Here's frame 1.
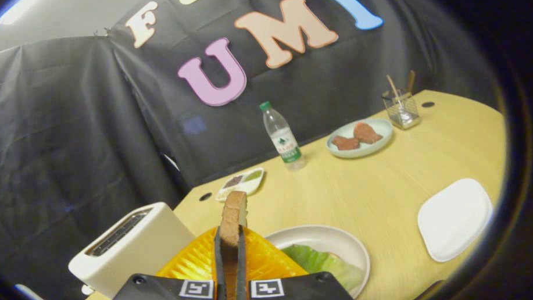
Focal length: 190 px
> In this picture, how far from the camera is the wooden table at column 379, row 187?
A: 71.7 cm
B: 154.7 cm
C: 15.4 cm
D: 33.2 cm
D
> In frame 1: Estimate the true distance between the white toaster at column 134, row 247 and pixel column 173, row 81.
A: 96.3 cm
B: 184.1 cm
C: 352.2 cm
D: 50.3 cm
A
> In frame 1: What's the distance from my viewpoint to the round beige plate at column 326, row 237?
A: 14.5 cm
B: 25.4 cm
B
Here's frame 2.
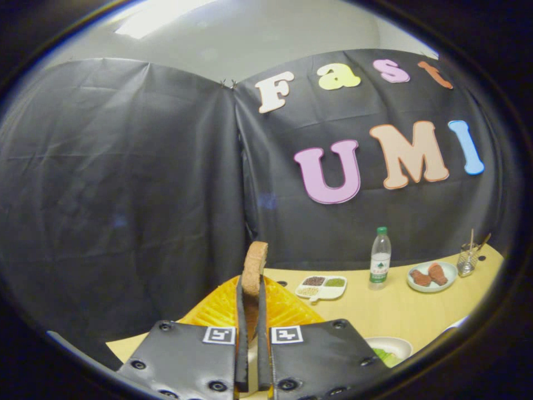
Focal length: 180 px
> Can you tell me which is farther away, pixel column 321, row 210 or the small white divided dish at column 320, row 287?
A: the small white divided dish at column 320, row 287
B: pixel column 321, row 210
B
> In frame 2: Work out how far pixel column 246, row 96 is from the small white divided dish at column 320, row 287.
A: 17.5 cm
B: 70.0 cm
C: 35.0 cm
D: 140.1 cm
D
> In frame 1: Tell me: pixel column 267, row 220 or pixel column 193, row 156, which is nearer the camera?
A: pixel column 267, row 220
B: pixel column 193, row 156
A
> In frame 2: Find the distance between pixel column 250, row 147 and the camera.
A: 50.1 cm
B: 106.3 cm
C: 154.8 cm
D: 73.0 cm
B
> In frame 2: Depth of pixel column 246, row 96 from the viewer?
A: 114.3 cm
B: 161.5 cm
A
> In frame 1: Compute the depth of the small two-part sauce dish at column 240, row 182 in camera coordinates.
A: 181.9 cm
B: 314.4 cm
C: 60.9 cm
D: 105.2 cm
C
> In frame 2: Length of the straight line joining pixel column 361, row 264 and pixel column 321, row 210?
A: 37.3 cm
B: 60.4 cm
A
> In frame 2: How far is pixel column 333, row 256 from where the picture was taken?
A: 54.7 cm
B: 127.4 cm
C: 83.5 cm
C
